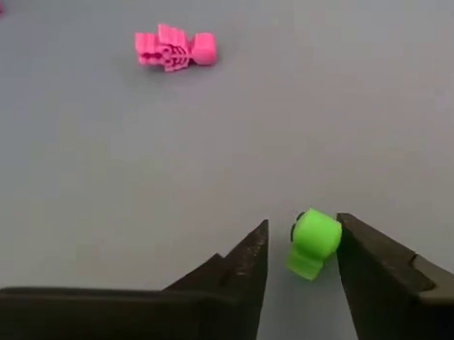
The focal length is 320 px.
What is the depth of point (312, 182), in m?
0.122
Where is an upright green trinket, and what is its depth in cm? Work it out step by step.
Location: (314, 243)
Opposite edges: (291, 232), (331, 255)
Span in the image = √((331 - 291)² + (255 - 232)²) = 46 px
Real span ≈ 1.3 cm
Depth = focal length × real span / span in the image = 320 × 1.3 / 46 = 9.0 cm
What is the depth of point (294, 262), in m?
0.097
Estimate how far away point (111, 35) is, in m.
0.157
